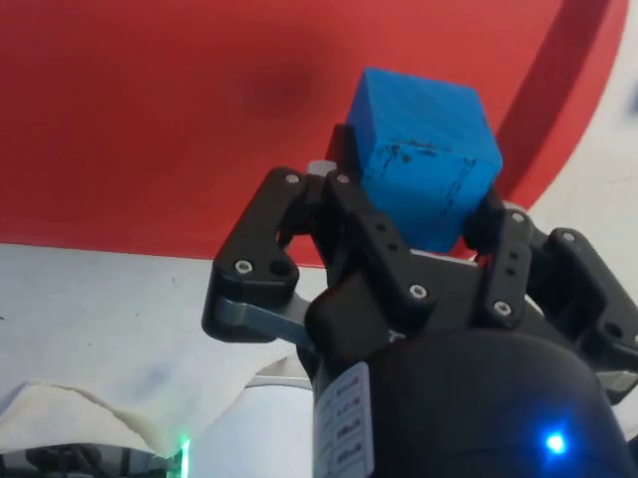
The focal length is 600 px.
[request] Camera-to-block near (423, 154) range? Round it. Reply in plain English.
[reply] About 19 cm.
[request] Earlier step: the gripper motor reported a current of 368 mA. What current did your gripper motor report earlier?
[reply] The gripper motor reported a current of 368 mA.
[request] How far are pixel (395, 147) and the block near (423, 154) from each other? Round it. Reply in plain English.
[reply] Looks like 1 cm.
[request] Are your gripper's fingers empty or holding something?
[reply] My gripper's fingers are holding something.
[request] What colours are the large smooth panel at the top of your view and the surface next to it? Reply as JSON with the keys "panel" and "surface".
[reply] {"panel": "red", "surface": "white"}
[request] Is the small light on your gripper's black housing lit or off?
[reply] The small light on the housing is lit and glowing blue.
